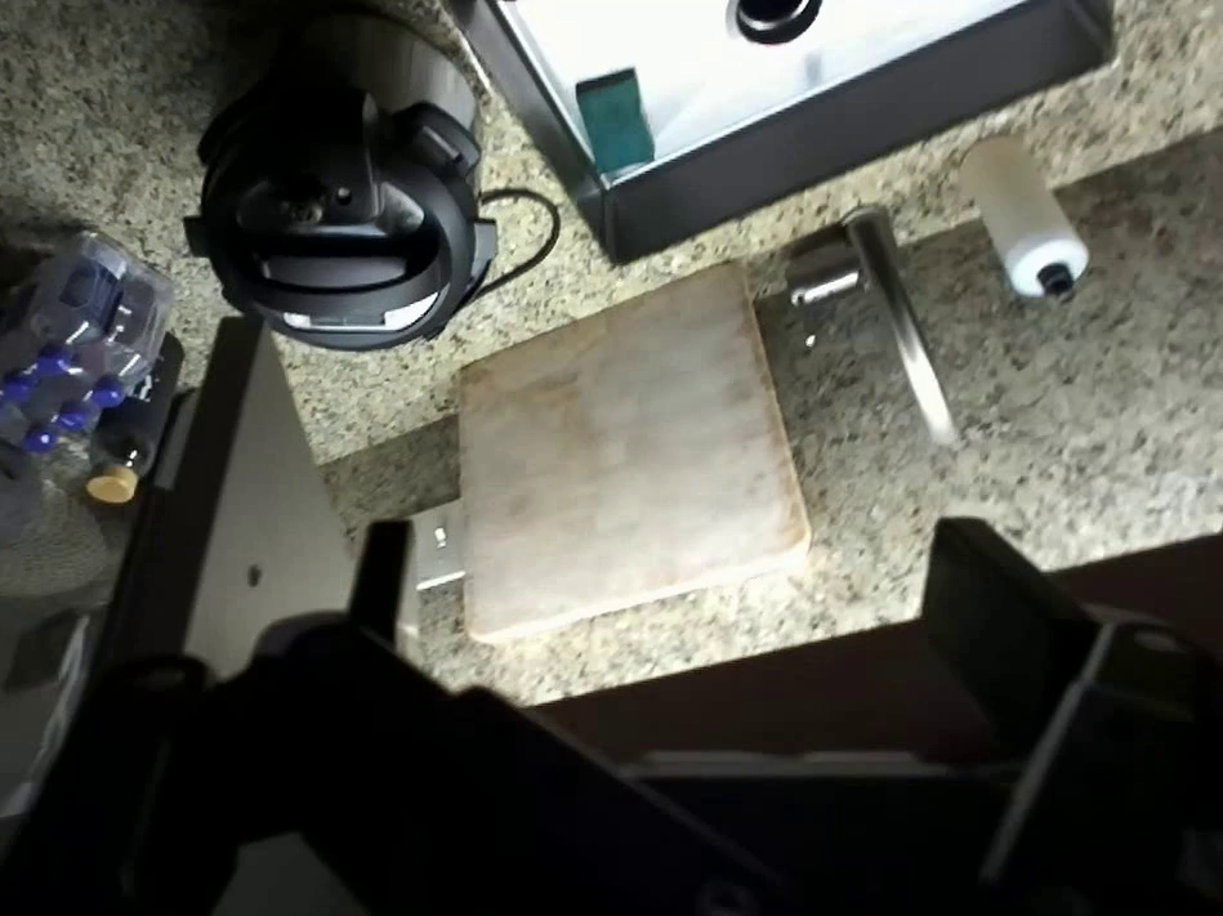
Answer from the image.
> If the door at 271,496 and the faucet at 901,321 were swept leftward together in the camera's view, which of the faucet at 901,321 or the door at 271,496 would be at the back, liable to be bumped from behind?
the faucet
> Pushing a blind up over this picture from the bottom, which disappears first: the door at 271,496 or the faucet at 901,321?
the door
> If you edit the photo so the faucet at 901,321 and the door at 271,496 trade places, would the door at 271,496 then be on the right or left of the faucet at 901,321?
right
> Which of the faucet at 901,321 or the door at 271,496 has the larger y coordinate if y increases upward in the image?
the faucet
